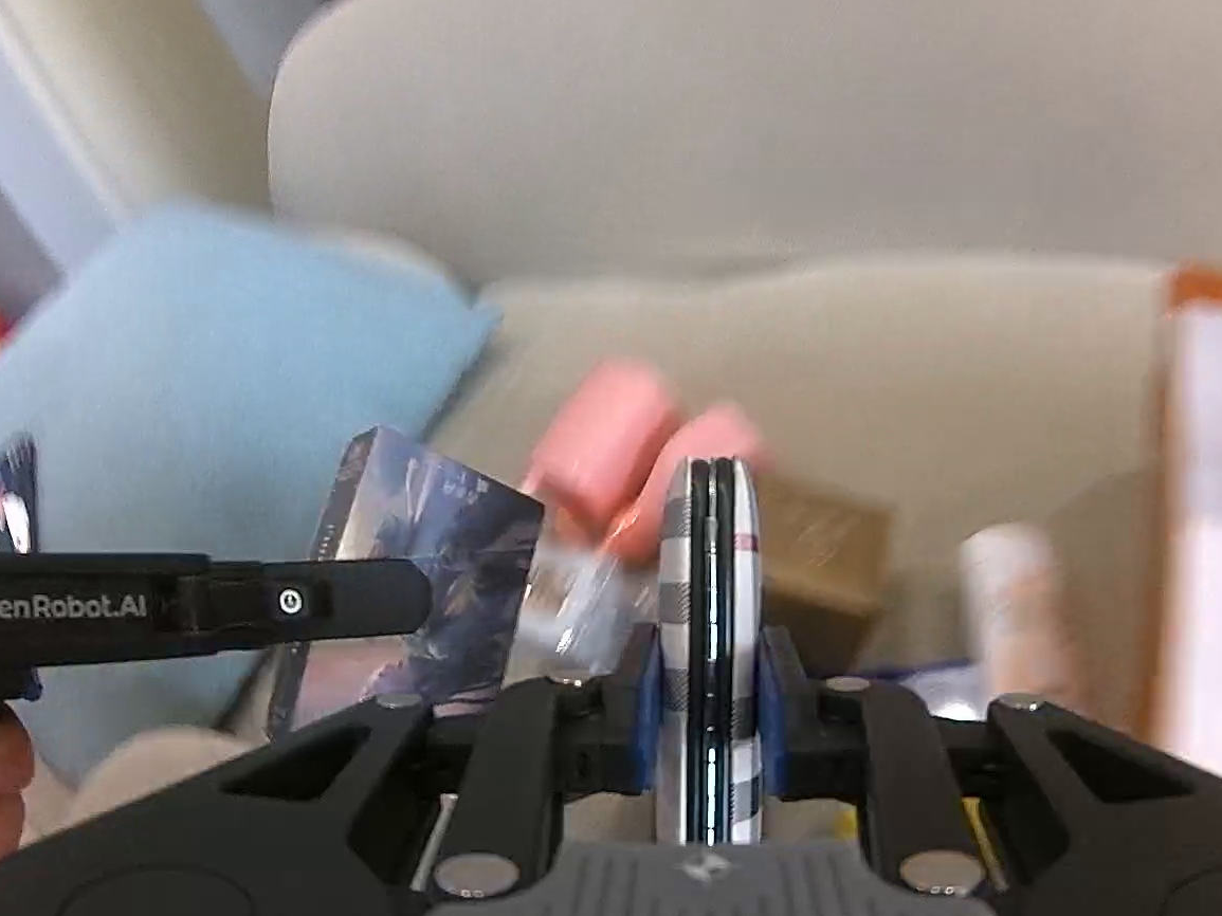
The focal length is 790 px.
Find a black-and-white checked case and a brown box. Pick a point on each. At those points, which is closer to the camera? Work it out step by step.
Black-and-white checked case: at (710, 645), depth ≈ 11.5 cm
Brown box: at (821, 550), depth ≈ 27.9 cm
Depths: 11.5 < 27.9
Answer: black-and-white checked case
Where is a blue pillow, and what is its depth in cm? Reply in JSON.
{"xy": [197, 391], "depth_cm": 43.1}
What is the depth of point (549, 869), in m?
0.058
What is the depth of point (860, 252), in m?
0.503
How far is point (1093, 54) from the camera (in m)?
0.370
